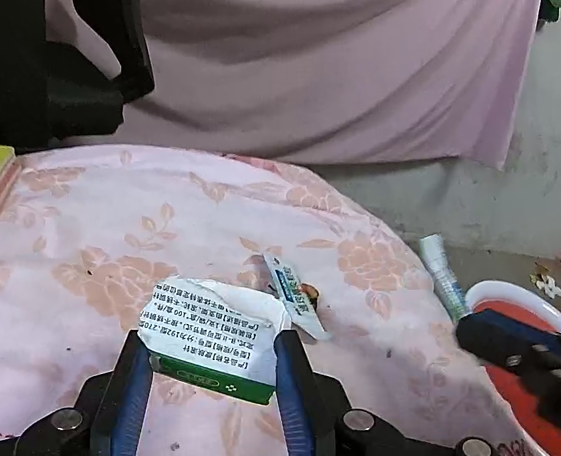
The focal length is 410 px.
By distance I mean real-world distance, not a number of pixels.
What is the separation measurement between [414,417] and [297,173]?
0.911 feet

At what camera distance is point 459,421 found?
0.635 ft

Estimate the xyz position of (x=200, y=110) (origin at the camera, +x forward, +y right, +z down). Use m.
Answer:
(0.993, -0.197, -0.299)

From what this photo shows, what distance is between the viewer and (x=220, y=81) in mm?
972

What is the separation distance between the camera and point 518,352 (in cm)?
15.9

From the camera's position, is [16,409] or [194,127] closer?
[16,409]

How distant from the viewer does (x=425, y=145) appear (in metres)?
1.28

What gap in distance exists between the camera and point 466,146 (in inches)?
52.20

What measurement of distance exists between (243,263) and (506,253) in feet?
6.40

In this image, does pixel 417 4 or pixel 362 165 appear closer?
pixel 417 4

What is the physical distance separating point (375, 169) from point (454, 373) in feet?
3.79

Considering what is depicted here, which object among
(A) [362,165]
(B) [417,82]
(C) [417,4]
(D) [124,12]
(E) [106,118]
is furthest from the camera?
(A) [362,165]

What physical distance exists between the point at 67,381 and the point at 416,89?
120.7 centimetres

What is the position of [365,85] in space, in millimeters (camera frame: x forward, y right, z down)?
(1087, 248, -397)

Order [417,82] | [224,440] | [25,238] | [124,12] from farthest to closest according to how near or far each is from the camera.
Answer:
1. [417,82]
2. [124,12]
3. [25,238]
4. [224,440]

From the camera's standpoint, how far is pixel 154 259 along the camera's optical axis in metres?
0.24

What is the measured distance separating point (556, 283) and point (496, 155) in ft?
3.29

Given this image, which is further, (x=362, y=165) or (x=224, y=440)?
(x=362, y=165)

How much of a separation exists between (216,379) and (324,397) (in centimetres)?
4.3

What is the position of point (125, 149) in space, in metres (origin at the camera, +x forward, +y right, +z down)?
(0.304, -0.121, -0.064)

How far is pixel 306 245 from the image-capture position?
30.1cm

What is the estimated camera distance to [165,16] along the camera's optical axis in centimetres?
83.2

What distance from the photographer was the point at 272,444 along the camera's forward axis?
0.15 meters
